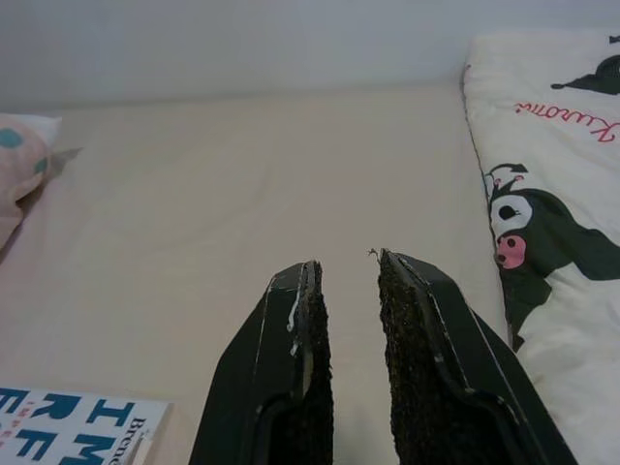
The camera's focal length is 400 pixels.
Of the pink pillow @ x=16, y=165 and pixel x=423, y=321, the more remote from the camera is the pink pillow @ x=16, y=165.
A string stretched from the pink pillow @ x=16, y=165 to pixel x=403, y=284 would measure 74.3 centimetres.
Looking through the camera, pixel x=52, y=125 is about 70.6 centimetres away.
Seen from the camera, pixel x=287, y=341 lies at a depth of 6.8 centimetres.
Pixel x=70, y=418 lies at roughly 39.0 centimetres from the camera.
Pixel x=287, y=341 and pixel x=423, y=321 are 2.5 centimetres apart.
